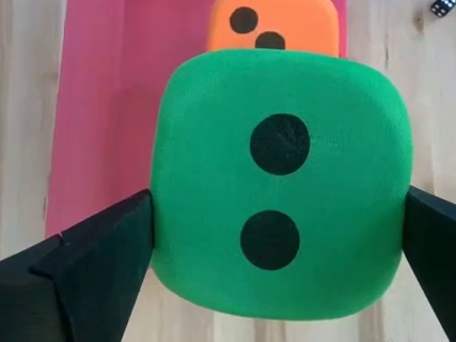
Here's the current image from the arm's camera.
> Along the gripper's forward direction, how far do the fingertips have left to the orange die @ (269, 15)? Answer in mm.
Approximately 126 mm.
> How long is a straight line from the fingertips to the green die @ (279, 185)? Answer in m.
Approximately 0.014 m.
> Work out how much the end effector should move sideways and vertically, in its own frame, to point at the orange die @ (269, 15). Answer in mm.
1 mm right, 56 mm up.
